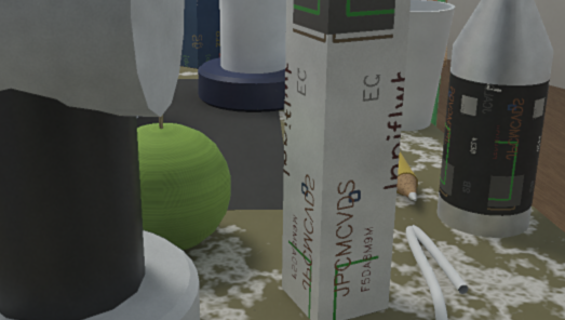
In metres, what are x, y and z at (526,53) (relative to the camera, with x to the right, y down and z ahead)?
(0.140, -0.061, 0.391)

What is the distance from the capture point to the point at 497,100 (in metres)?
0.400

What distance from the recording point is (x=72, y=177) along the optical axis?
256 millimetres

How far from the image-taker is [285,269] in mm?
360

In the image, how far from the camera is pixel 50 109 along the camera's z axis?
243mm

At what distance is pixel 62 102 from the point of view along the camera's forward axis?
0.244 metres

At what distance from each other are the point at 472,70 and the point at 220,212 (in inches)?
6.73

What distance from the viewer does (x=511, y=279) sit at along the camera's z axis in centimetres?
38.5

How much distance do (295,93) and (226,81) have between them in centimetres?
35.4

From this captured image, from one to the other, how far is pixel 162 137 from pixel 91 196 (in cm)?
11.8

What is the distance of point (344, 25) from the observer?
28.6cm

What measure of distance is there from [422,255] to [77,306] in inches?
8.08

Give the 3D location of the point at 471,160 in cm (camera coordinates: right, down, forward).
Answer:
(11.6, 0.0, 41.9)

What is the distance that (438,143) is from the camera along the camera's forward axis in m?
0.596
